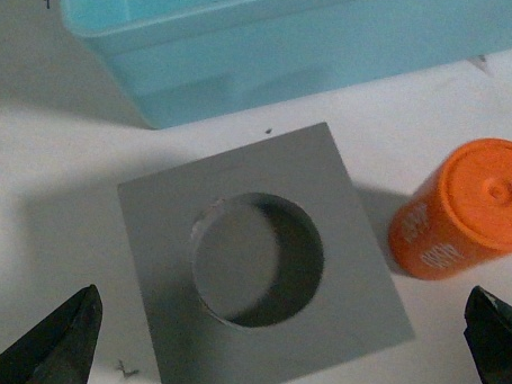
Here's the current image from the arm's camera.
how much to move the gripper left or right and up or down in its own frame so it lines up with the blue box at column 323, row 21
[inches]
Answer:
1.3 right; 1.5 up
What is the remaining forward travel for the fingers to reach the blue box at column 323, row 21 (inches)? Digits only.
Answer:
5.3
